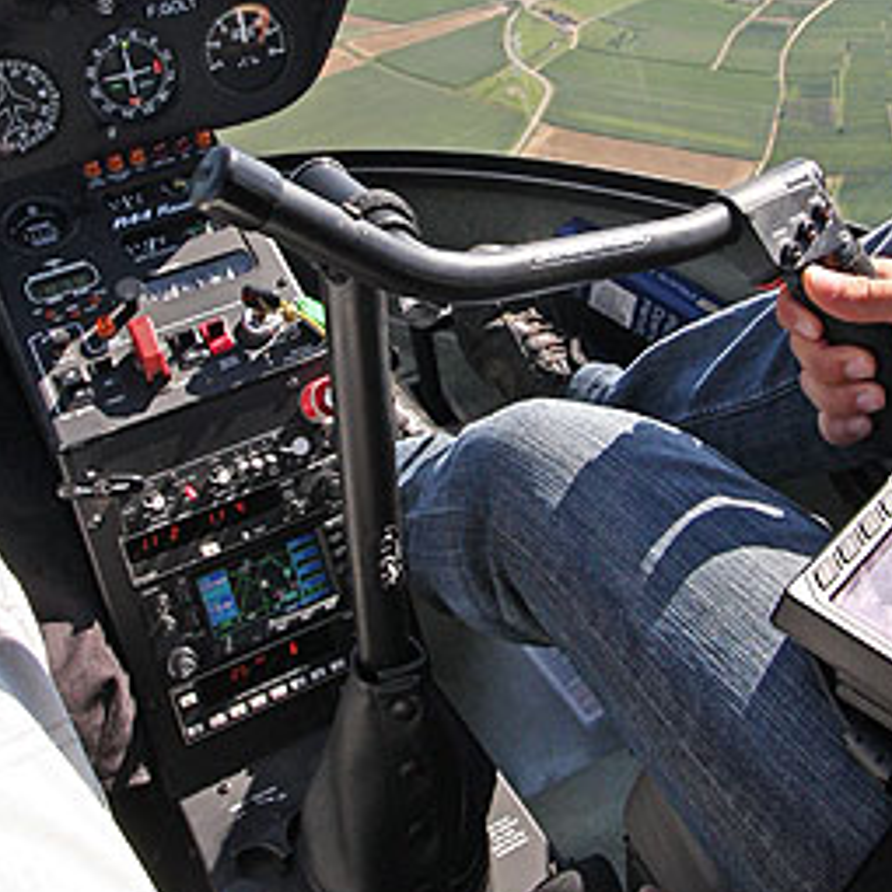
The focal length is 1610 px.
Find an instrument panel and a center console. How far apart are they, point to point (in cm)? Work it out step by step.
Instrument panel: at (19, 1), depth ≈ 109.6 cm
Center console: at (183, 449), depth ≈ 94.2 cm
Gap across the image ≈ 31.7 cm
Depth gap = 109.6 − 94.2 = 15.4 cm
Straight-line distance = √(gap across the image² + depth gap²) = √(31.7² + 15.4²) = 35.2 cm
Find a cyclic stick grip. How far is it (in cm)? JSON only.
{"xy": [841, 246], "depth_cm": 68.5}
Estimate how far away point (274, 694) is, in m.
0.917
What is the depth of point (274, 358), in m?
0.984
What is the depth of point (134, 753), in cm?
90.6
